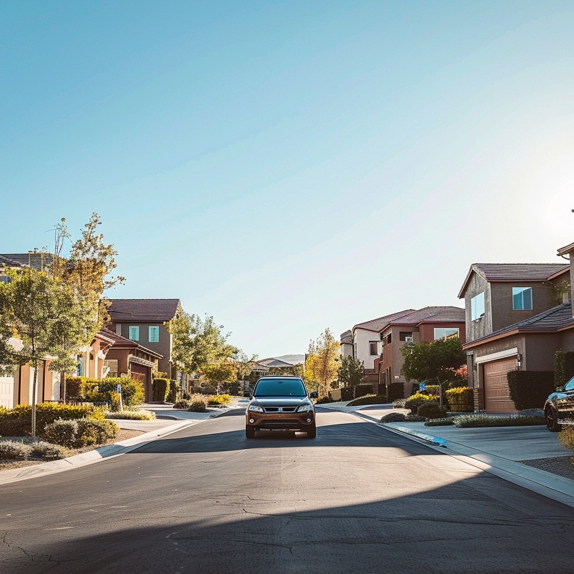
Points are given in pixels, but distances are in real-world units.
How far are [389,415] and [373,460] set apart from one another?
1696 cm

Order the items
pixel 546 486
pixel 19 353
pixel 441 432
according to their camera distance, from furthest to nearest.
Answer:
pixel 441 432 → pixel 19 353 → pixel 546 486

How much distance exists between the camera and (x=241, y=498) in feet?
32.4

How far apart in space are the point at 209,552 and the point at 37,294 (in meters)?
12.8

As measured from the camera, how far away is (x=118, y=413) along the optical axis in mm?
29987

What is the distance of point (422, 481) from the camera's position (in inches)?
463

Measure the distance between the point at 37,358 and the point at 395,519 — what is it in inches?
503

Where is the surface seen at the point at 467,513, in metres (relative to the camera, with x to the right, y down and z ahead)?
(2.24, 2.82, 8.83)

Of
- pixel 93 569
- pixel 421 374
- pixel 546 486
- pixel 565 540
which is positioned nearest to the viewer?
pixel 93 569

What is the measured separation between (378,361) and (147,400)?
91.8ft

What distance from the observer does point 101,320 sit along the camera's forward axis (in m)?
34.1

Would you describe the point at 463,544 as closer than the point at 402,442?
Yes

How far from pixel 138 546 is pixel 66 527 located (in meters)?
1.64

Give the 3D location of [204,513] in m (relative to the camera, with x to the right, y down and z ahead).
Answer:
(-1.03, 2.82, 8.81)

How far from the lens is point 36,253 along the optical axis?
3444cm

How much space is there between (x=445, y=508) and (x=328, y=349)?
69522 mm

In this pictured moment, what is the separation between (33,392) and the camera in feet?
58.5

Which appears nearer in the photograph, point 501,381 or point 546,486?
point 546,486

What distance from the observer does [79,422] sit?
18777 millimetres

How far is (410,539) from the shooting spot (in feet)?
23.7

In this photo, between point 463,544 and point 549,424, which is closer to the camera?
point 463,544

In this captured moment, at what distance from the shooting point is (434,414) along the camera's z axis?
29.8 metres

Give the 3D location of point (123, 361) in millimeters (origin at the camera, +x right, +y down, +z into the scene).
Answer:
(-10801, 4955, 46716)
